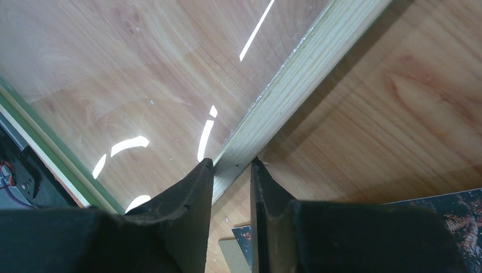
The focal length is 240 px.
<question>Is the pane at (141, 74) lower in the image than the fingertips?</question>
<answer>No.</answer>
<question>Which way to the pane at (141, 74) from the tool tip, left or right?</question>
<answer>Left, judging by the image.</answer>
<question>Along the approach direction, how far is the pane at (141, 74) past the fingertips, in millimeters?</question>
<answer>About 66 mm, forward only.</answer>
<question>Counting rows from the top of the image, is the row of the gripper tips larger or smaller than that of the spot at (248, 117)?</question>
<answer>The row number is larger for the gripper tips.</answer>
